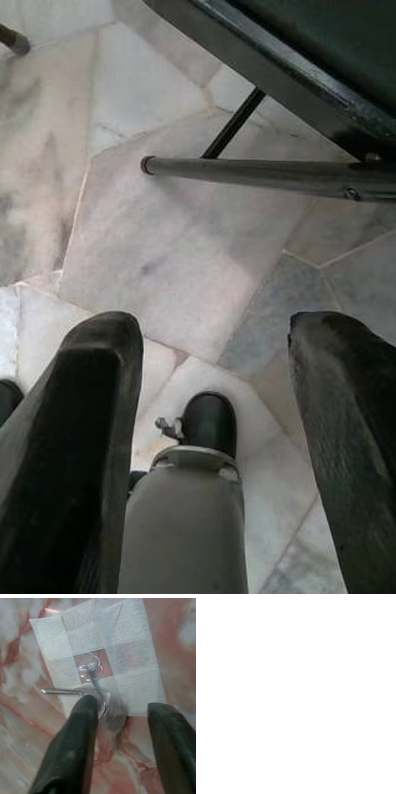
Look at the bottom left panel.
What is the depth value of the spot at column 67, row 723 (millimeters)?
It's 75mm away.

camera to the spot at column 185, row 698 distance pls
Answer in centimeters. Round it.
Around 11cm.

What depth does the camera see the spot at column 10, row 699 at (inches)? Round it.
Estimated at 9in.

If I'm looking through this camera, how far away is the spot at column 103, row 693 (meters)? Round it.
Maybe 0.14m.

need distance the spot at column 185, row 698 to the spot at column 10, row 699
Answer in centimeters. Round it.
Looks like 20cm.

